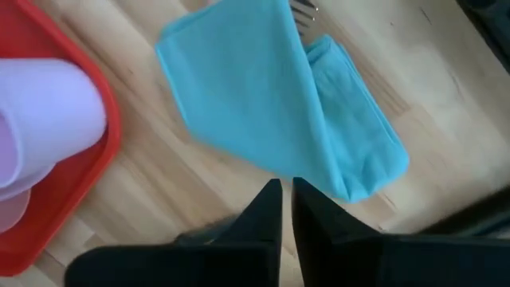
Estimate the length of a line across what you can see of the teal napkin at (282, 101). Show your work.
Physical span ≈ 13.6 cm
Endpoints: (211, 145), (350, 60)
Apparent span = √((350 - 211)² + (145 - 60)²) = 163 px
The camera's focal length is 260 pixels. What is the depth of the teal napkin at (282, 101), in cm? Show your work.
Distance from the camera = focal length × physical span / apparent span = 260 × 13.6 / 163 = 21.7 cm
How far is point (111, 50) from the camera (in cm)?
22.8
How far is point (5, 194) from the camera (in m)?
0.182
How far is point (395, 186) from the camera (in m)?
0.227
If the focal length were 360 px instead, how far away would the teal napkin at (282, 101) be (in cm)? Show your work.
Distance from the camera = focal length × physical span / apparent span = 360 × 13.6 / 163 = 30.0 cm
